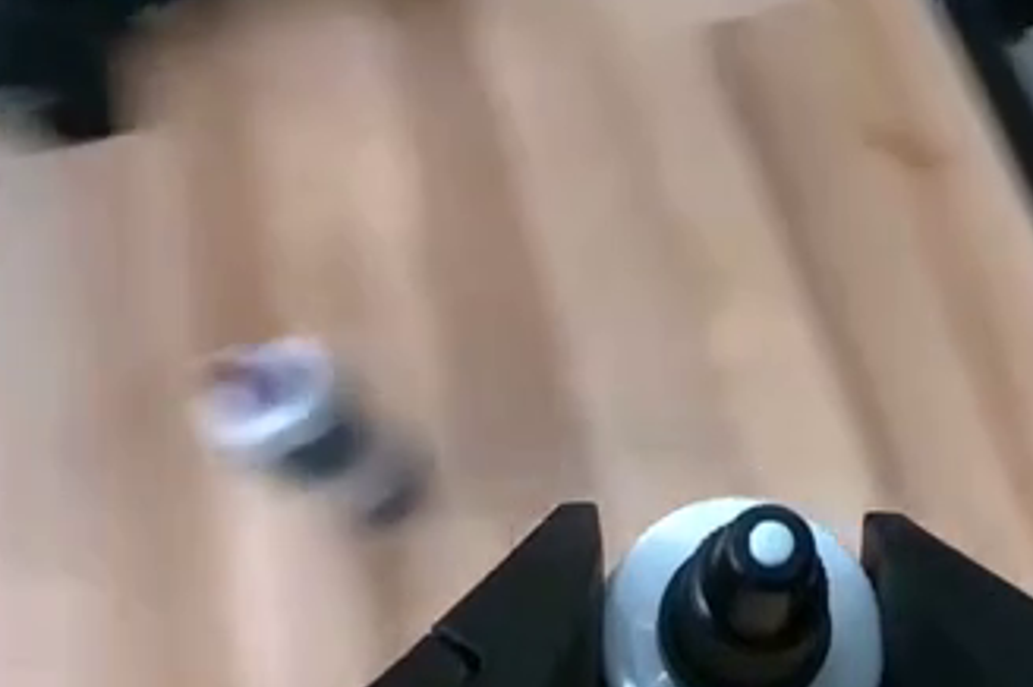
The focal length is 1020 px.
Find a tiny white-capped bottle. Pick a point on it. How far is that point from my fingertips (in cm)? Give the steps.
Where the fingertips would meet: pixel (764, 568), depth: about 11.0 cm
Tiny white-capped bottle: pixel (288, 417), depth: about 26.4 cm
Forward = object depth - fingertip depth = 26.4 - 11.0 = 15.4 cm
Right of the fingertips: about -10.9 cm
Down from the fingertips: about -1.2 cm
Straight-line distance = sqrt(forward^2 + right^2 + down^2) = sqrt(15.4^2 + (-10.9)^2 + (-1.2)^2) = 18.9 cm
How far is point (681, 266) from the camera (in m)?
0.381
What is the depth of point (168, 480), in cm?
36.0
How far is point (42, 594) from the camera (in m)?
0.348
